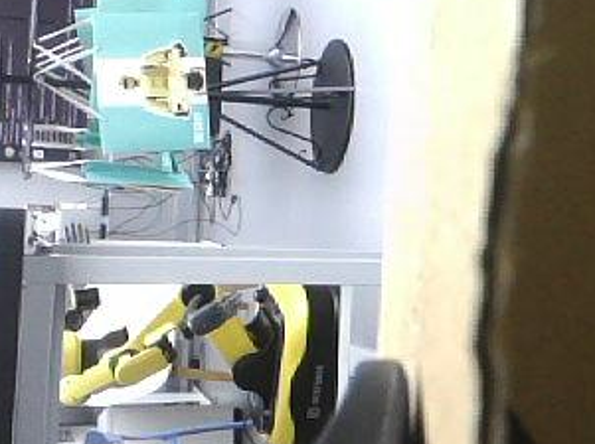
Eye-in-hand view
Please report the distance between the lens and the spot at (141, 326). Its depth is about 3.44m.
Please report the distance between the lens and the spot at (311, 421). Its depth is about 3.24m.
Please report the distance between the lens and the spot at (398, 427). Its depth is about 0.10m.
